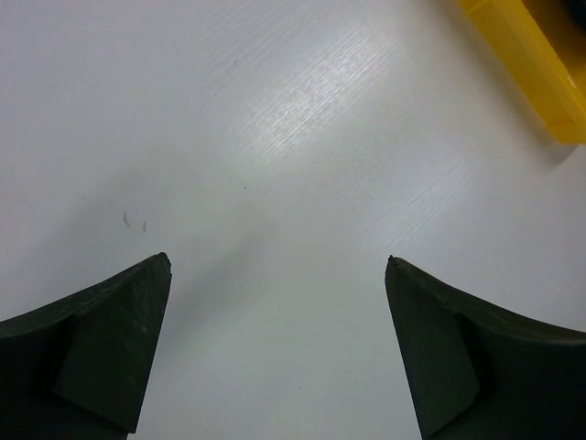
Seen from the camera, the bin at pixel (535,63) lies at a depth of 32.3 cm.
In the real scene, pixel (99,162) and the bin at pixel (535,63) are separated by 39.5 cm, point to point.
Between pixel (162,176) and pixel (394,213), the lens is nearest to pixel (162,176).
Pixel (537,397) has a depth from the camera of 6.0 cm.
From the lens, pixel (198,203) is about 32.2 cm away.
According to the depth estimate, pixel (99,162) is 29.9 cm from the camera.
